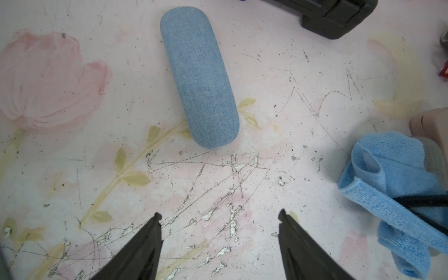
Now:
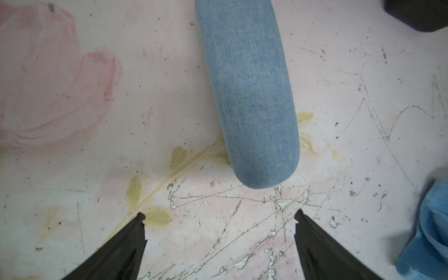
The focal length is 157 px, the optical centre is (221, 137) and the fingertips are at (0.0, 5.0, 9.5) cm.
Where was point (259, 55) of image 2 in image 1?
[201, 56]
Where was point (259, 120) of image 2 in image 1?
[204, 97]
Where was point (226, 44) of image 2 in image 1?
[180, 50]
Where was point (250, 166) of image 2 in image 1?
[202, 129]
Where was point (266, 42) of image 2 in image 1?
[206, 48]
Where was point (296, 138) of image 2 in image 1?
[234, 110]
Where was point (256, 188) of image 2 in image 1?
[213, 152]
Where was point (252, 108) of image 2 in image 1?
[199, 89]
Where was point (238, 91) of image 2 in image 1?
[189, 79]
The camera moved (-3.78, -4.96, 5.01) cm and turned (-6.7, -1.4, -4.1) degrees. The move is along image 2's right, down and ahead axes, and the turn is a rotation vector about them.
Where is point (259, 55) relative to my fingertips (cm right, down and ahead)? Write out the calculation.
In image 1: (201, 56)
Lens distortion: small
Corrected for the turn = (201, 56) rotated by (6.7, 1.4, 4.1) degrees = (211, 30)
Disparity in x = 211 − 259 = -48 px
Pixels from centre = 211 − 221 = -10 px
Depth = (focal length × move right − pixels from centre × move ahead) ÷ disparity = (157 × (-3.78) − (-10) × 5.01) ÷ (-48) = (-593.46 − (-50.1)) ÷ (-48) = -543.36 ÷ (-48) = 11.3 cm
Right of the camera ≈ 2.7 cm
Down from the camera ≈ -5.5 cm
Offset = (right, down, depth) − fingertips = (2.7, -5.5, 11.3) − (0.0, 5.0, 9.5) = (2.7, -10.5, 1.8) cm
Between the fingers? no
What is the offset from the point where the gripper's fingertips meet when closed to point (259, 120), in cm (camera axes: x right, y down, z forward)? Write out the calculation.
In image 1: (204, 97)
Lens distortion: small
Corrected for the turn = (204, 97) rotated by (6.7, 1.4, 4.1) degrees = (211, 76)
Disparity in x = 211 − 259 = -48 px
Pixels from centre = 211 − 221 = -10 px
Depth = (focal length × move right − pixels from centre × move ahead) ÷ disparity = (157 × (-3.78) − (-10) × 5.01) ÷ (-48) = (-593.46 − (-50.1)) ÷ (-48) = -543.36 ÷ (-48) = 11.3 cm
Right of the camera = (x − centre x) × depth ÷ focal length = (259 − 221) × 11.3 ÷ 157 = 2.7 cm
Down from the camera = (y − centre y) × depth ÷ focal length = (120 − 137) × 11.3 ÷ 157 = -1.2 cm
Offset = (right, down, depth) − fingertips = (2.7, -1.2, 11.3) − (0.0, 5.0, 9.5) = (2.7, -6.2, 1.8) cm
Between the fingers? no
